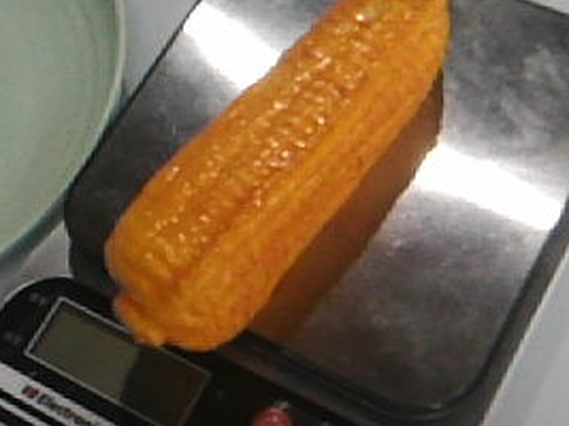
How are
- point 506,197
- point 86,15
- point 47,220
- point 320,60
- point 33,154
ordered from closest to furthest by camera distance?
point 320,60 → point 506,197 → point 47,220 → point 33,154 → point 86,15

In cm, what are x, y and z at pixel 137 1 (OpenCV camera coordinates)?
(-5.6, -8.0, 40.3)

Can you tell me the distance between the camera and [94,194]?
1.048 ft

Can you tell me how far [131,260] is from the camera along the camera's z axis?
266 millimetres

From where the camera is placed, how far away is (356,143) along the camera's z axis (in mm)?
293

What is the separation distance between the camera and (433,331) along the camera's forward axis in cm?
29.4

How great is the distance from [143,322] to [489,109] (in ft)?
0.423

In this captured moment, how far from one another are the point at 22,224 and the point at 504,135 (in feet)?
0.490

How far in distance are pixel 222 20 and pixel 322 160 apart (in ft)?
0.287

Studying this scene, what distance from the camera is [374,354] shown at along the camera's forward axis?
0.958 feet

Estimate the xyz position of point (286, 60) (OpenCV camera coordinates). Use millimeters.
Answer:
(0, -42, 296)

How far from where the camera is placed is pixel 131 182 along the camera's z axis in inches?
12.66

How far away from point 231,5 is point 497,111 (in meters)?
0.093

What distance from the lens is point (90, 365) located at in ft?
1.011

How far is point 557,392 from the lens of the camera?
32.3 centimetres

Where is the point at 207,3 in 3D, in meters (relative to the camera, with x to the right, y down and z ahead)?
(-0.026, -0.069, 0.352)

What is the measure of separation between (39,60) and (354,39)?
0.139 m

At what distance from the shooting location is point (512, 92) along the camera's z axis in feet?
1.083

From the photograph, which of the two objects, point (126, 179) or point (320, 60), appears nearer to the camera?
point (320, 60)

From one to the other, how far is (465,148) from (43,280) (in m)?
0.135

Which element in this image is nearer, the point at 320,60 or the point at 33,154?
the point at 320,60

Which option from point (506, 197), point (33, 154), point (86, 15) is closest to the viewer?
point (506, 197)
